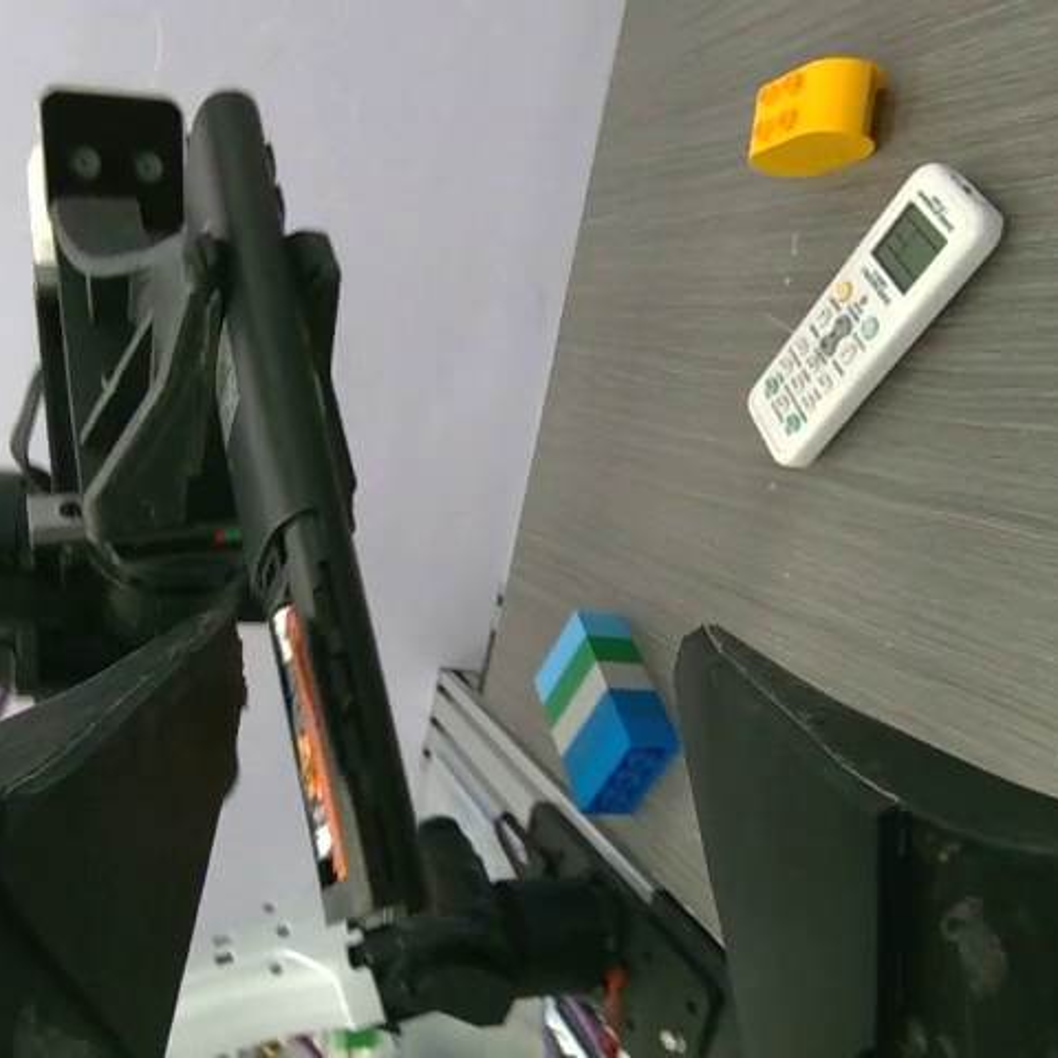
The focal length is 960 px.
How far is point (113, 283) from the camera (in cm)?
23.3
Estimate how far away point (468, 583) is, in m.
0.792
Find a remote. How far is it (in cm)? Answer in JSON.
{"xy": [935, 232], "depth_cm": 35.7}
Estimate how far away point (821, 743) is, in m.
0.093
